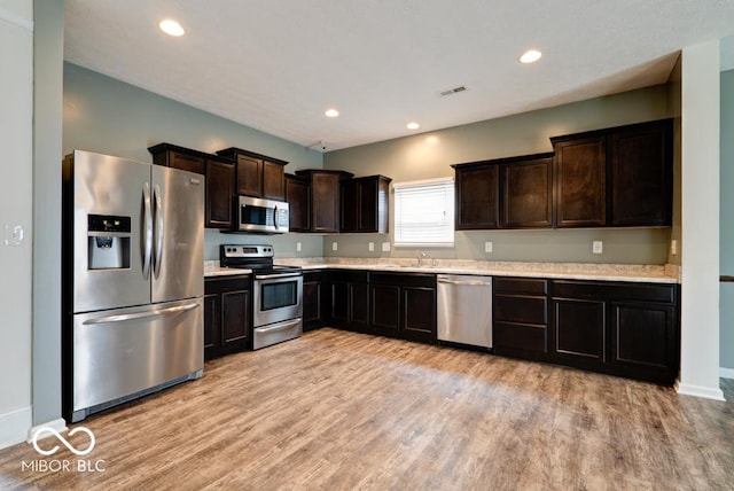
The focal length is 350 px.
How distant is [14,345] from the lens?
2090mm

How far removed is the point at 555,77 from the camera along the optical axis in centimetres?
334

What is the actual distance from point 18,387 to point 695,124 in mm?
5151

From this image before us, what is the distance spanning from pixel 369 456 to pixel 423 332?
2402mm

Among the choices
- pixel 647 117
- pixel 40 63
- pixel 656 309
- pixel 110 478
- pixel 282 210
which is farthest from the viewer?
pixel 282 210

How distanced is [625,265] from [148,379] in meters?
4.55

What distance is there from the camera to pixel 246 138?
475cm

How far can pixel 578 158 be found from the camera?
3584 mm

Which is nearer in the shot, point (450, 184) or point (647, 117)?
point (647, 117)

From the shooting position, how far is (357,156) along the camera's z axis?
566cm

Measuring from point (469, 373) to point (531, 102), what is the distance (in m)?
3.01

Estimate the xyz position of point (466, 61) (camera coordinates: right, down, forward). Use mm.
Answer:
(866, -1606, 3051)

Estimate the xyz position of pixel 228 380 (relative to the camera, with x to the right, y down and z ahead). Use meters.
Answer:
(-1.23, 1.20, 3.11)

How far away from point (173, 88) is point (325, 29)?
1.96 m

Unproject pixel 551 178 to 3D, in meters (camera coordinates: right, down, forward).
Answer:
(2.00, -0.73, 3.80)

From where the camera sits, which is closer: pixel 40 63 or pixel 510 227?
pixel 40 63

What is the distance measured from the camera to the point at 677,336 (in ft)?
9.71

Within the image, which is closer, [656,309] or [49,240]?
[49,240]

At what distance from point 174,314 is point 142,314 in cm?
26

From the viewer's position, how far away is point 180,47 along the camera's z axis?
9.40 feet

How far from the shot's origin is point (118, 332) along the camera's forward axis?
8.32 ft

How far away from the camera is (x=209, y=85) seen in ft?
11.6

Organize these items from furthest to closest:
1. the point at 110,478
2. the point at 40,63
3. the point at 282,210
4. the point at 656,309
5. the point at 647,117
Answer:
the point at 282,210 > the point at 647,117 > the point at 656,309 > the point at 40,63 > the point at 110,478
